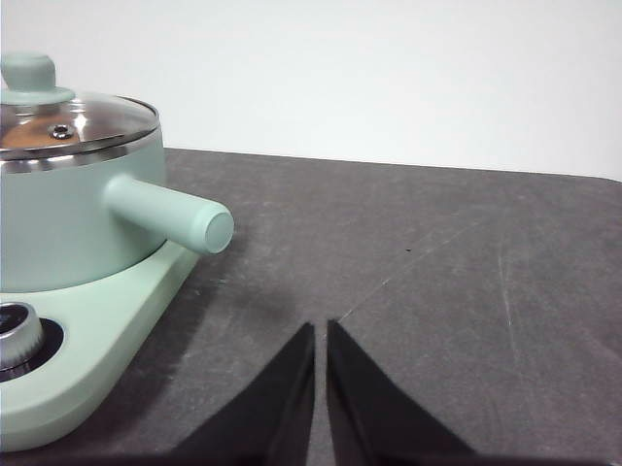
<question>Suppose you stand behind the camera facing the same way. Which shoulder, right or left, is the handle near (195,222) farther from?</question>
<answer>Right.</answer>
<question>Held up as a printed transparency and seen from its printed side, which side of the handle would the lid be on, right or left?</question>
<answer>Left.</answer>
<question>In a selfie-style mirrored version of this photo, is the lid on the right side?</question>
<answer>Yes.</answer>
